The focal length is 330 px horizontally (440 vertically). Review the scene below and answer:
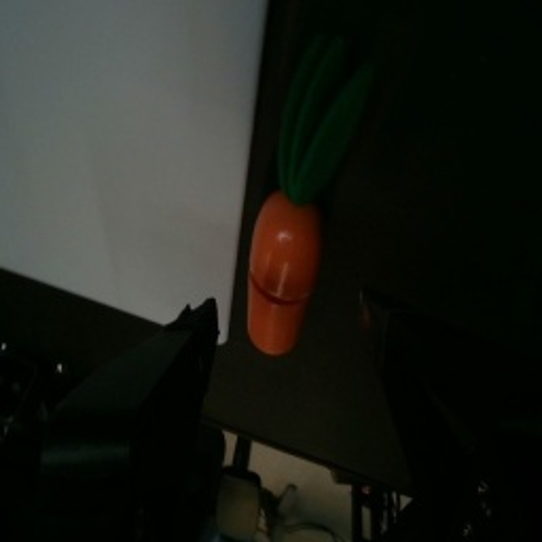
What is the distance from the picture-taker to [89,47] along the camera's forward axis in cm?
16.0

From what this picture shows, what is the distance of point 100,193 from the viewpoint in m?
0.206

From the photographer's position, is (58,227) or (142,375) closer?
(142,375)

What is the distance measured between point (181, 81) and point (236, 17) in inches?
1.40

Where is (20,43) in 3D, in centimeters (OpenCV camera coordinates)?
(-12.7, -8.7, 16.8)

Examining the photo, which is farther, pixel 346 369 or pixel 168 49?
pixel 346 369

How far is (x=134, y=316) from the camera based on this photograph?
26.5 cm

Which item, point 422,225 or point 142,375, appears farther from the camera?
point 422,225

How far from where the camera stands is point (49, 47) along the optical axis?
165 mm

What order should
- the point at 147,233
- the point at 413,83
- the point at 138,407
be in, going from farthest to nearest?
the point at 147,233 > the point at 413,83 > the point at 138,407

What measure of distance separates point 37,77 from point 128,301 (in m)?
0.126

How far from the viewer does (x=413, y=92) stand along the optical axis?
0.488 feet

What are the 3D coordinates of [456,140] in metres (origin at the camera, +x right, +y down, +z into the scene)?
(0.088, -0.046, 0.156)

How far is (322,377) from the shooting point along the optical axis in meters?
0.261

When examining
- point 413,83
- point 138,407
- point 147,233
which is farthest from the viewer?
point 147,233

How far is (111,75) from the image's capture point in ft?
0.540

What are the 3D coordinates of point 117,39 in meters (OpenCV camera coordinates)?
(-0.072, -0.082, 0.155)

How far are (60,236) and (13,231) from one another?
4.3cm

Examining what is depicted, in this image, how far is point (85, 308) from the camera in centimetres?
27.6

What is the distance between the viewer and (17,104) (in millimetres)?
187

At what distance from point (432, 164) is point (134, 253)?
7.38 inches

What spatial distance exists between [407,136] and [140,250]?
172 millimetres
